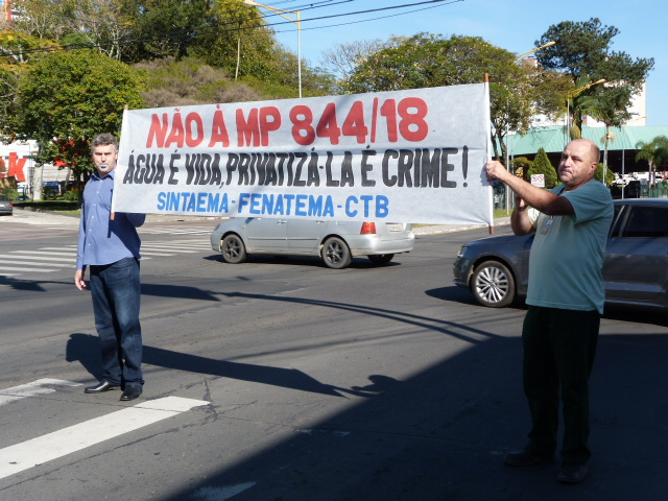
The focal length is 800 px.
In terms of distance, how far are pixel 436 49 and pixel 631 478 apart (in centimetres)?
3909

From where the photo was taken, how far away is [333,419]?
5.76 m

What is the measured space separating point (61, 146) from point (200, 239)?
20.7 m

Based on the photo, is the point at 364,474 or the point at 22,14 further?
the point at 22,14

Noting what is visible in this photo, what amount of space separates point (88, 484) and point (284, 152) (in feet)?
9.30

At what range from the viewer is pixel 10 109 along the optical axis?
49656 mm

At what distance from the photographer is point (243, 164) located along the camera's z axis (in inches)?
253

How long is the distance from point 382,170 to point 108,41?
185 feet

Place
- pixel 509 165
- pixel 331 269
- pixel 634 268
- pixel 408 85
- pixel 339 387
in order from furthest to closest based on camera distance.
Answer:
pixel 509 165 → pixel 408 85 → pixel 331 269 → pixel 634 268 → pixel 339 387

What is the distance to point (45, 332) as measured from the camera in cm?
958

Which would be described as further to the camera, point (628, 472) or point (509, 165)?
point (509, 165)

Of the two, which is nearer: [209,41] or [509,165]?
[509,165]

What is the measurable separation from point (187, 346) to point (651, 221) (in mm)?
5792

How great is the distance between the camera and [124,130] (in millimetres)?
6977

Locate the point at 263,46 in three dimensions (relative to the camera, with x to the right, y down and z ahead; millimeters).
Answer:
(-5939, -17200, 67500)

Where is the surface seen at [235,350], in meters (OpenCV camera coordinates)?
(-1.03, 1.04, 8.38)

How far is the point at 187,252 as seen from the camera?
2167cm

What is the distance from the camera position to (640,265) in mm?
9742

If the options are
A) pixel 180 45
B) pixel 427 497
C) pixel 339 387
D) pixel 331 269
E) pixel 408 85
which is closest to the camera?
pixel 427 497

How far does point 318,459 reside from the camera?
16.0 feet

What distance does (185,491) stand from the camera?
4406mm

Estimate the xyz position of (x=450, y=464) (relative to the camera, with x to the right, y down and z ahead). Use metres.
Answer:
(0.69, 1.28, 4.78)

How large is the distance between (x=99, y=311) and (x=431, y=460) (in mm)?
2908
